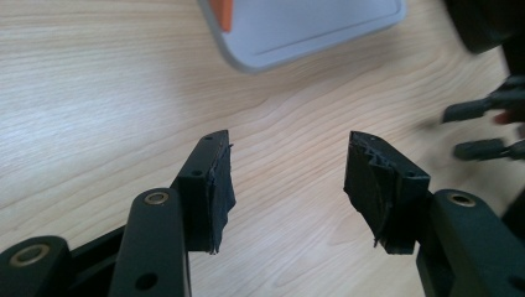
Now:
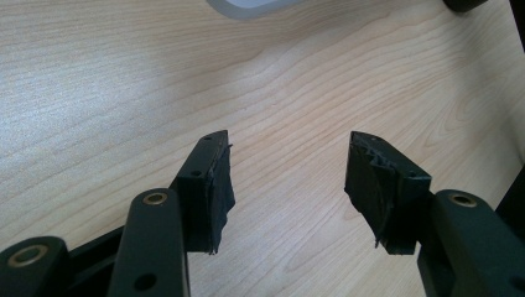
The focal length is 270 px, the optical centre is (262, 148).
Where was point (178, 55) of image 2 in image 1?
[199, 103]
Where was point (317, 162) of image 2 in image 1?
[308, 194]
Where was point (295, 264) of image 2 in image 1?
[283, 281]
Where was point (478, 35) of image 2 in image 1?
[467, 82]
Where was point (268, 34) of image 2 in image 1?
[272, 85]
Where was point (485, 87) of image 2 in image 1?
[473, 129]
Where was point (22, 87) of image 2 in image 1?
[83, 128]
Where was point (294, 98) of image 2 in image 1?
[291, 138]
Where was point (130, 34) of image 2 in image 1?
[163, 87]
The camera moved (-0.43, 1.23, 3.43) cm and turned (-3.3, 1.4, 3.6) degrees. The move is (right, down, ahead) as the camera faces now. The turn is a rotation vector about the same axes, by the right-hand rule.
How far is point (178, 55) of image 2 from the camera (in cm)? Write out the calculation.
Match in image 1: (199, 103)
Lens distortion: small
With the camera's turn undone = (199, 103) rotated by (3.3, -1.4, -3.6) degrees = (188, 91)
Disparity in y = 91 - 55 = 36 px
Pixels from centre = 91 - 148 = -57 px
Depth = (focal length * move down - pixels from centre * move ahead) / disparity = (270 * 1.23 - (-57) * 3.43) / 36 = (332.1 - (-195.51)) / 36 = 527.61 / 36 = 14.7 cm
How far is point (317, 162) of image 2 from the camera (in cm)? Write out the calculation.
Match in image 1: (308, 194)
Lens distortion: small
With the camera's turn undone = (308, 194) rotated by (3.3, -1.4, -3.6) degrees = (303, 175)
Disparity in x = 303 - 317 = -14 px
Pixels from centre = 303 - 262 = 41 px
Depth = (focal length * move right - pixels from centre * move ahead) / disparity = (270 * (-0.43) - 41 * 3.43) / (-14) = (-116.1 - 140.63) / (-14) = -256.73 / (-14) = 18.3 cm
